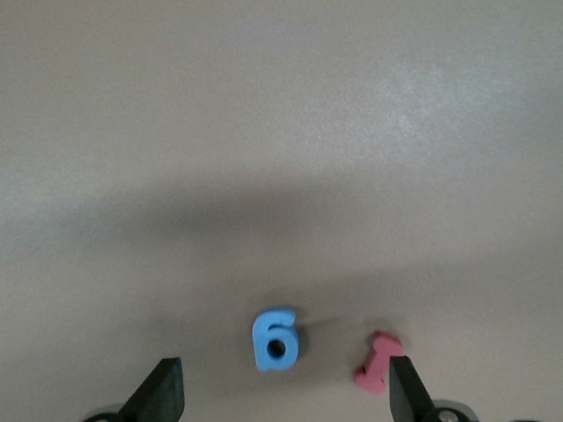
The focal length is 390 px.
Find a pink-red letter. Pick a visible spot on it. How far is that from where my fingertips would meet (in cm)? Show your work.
Where the fingertips would meet: pixel (286, 366), depth: about 16.4 cm
Pink-red letter: pixel (375, 361), depth: about 21.5 cm
Ahead = object depth - fingertip depth = 21.5 - 16.4 = 5.1 cm
Right of the fingertips: about 4.5 cm
Down from the fingertips: about 1.6 cm
Distance = sqrt(ahead^2 + right^2 + down^2) = sqrt(5.1^2 + 4.5^2 + 1.6^2) = 7.0 cm
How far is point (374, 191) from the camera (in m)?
0.21
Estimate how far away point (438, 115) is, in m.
0.20
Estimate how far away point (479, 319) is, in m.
0.22
